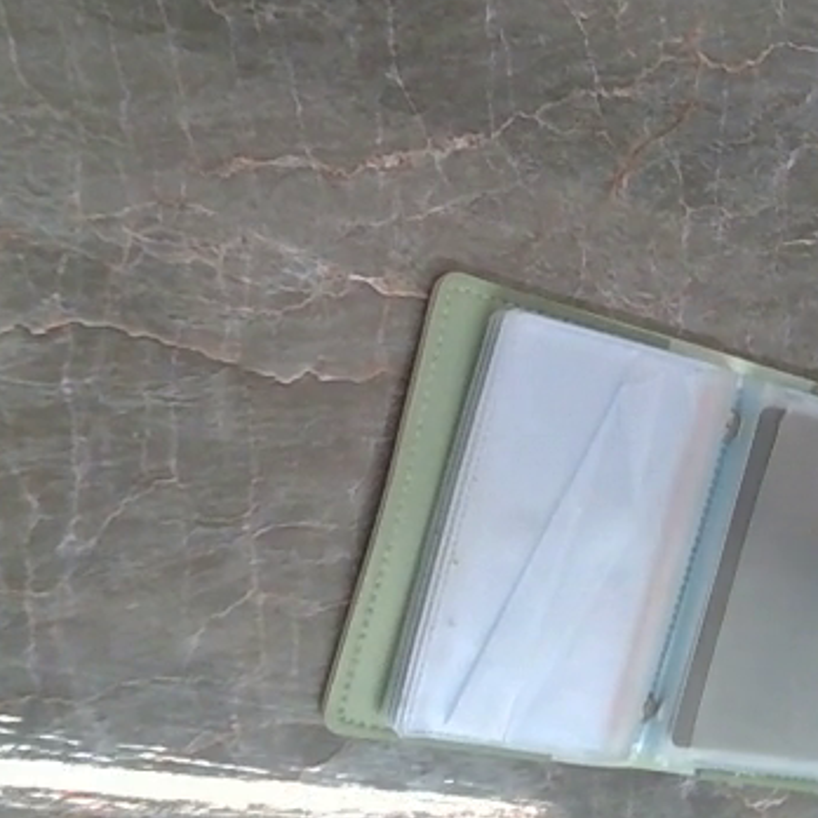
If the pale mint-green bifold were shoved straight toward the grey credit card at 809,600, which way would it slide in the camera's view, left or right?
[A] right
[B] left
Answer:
A
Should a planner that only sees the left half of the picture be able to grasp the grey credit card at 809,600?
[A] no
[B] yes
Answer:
A
